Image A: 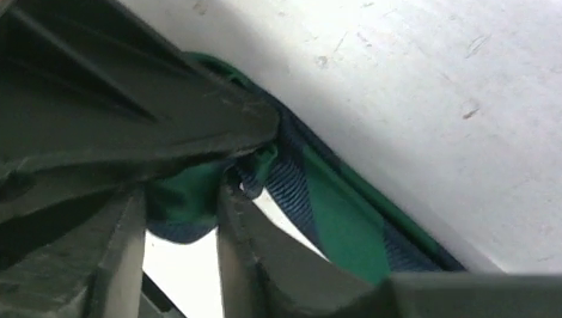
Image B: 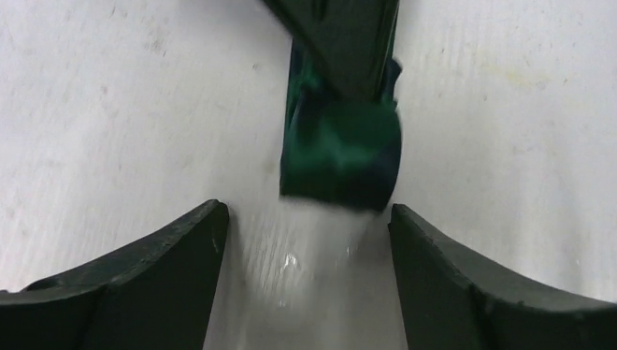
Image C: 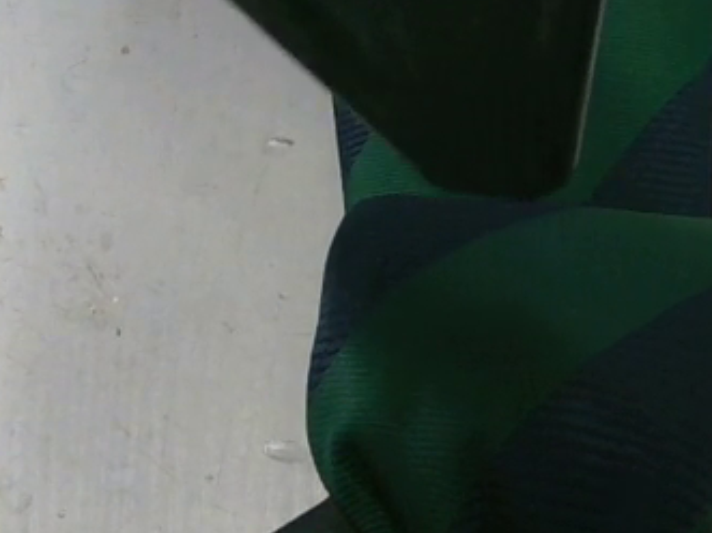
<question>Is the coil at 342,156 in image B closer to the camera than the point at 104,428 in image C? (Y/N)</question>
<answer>Y.</answer>
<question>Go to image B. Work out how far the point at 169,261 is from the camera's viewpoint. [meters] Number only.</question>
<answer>0.097</answer>
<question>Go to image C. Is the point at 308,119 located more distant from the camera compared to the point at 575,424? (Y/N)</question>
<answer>Y.</answer>
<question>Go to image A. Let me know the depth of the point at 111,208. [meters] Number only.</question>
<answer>0.113</answer>
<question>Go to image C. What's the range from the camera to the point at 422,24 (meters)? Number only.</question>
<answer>0.071</answer>
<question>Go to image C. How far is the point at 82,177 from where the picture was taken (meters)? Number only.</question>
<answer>0.178</answer>
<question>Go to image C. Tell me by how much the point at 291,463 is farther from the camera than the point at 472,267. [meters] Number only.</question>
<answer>0.049</answer>
